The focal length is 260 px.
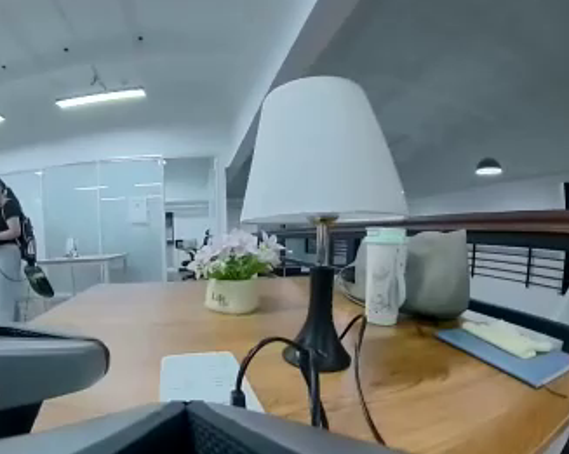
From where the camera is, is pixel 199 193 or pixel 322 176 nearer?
pixel 322 176

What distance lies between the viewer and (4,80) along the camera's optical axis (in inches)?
93.13

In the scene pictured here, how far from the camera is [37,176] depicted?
3095mm

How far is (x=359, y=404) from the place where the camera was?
10.03 inches

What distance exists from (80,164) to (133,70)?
1.727 metres

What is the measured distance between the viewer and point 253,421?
81mm

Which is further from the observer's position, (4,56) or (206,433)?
(4,56)

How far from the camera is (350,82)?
0.325 metres

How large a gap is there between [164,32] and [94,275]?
3580 millimetres

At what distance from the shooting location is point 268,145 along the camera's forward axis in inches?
12.62

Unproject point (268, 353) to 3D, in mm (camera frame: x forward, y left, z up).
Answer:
(371, 15, -188)

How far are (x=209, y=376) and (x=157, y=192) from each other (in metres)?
4.206

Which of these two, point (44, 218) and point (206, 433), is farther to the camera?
point (44, 218)

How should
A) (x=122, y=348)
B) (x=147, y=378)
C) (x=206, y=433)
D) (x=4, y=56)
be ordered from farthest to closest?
(x=4, y=56), (x=122, y=348), (x=147, y=378), (x=206, y=433)

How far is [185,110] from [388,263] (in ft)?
14.842

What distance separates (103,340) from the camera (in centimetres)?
34.7

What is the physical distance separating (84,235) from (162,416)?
4477 millimetres

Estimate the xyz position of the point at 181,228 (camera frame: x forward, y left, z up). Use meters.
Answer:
(4.628, 1.865, 0.003)

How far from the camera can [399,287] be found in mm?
520

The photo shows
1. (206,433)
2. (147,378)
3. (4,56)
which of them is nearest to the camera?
(206,433)

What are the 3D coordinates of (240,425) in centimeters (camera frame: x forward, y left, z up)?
(7.6, 1.1, -6.8)

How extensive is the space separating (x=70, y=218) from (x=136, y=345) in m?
4.294

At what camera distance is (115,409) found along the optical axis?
18.5cm
